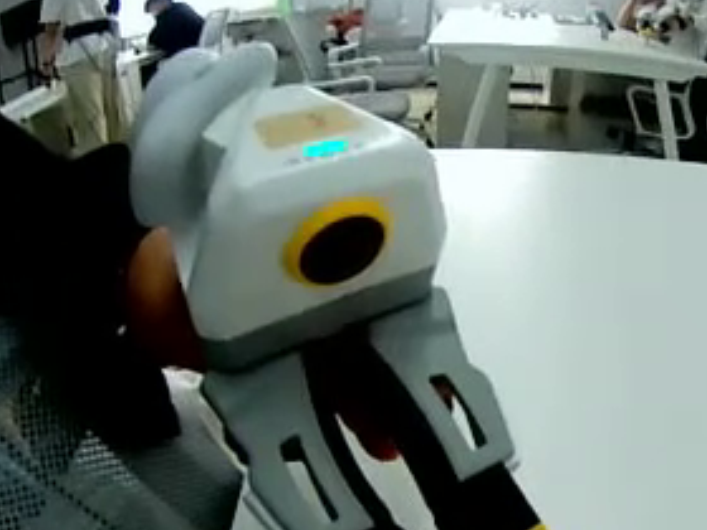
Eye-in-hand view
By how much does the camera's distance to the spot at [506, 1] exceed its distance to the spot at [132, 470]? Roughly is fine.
approx. 374 centimeters
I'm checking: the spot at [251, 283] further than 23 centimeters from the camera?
no
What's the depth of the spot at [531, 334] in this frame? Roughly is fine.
approx. 38 centimeters
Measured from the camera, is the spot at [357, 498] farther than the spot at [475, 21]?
no
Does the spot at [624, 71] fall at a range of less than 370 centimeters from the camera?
yes
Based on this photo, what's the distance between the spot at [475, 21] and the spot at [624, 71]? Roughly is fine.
approx. 131 centimeters
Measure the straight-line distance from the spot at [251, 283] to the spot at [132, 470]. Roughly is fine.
approx. 18 centimeters
